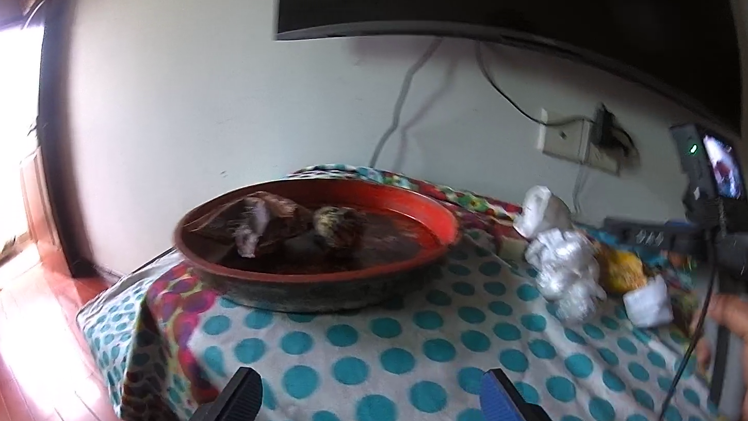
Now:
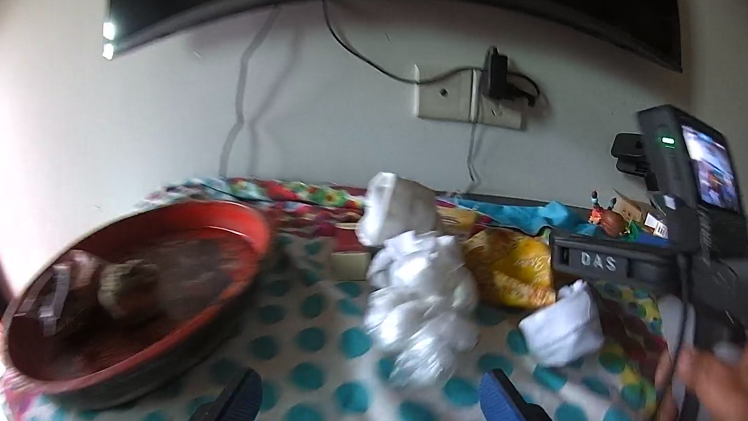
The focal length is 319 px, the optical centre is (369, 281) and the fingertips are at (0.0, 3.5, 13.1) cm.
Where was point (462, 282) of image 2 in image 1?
[592, 265]
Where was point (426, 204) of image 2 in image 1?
[566, 215]
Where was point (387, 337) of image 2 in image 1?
[554, 287]
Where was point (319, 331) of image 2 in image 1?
[500, 283]
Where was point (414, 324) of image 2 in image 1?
[569, 283]
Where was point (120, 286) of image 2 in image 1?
[336, 223]
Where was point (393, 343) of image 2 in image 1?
[558, 292]
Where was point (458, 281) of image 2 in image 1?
[590, 264]
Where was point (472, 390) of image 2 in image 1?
[600, 331]
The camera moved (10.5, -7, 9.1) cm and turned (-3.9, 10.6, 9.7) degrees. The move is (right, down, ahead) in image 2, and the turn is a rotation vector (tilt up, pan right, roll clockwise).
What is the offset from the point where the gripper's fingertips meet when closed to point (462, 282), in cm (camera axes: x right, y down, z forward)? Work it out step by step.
Match in image 1: (592, 265)
Lens distortion: too large to triangulate
Estimated depth ≈ 20.8 cm
Right of the camera ≈ 6.3 cm
Down from the camera ≈ 0.1 cm
From the fingertips = (right, down, depth) - fingertips = (6.3, 0.1, 20.8) - (0.0, 3.5, 13.1) = (6.3, -3.4, 7.7) cm
Between the fingers? no
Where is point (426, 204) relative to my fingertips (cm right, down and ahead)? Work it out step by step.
Match in image 1: (566, 215)
Lens distortion: too large to triangulate
Estimated depth ≈ 25.9 cm
Right of the camera ≈ 4.8 cm
Down from the camera ≈ -6.4 cm
From the fingertips = (right, down, depth) - fingertips = (4.8, -6.4, 25.9) - (0.0, 3.5, 13.1) = (4.8, -9.9, 12.8) cm
Between the fingers? no
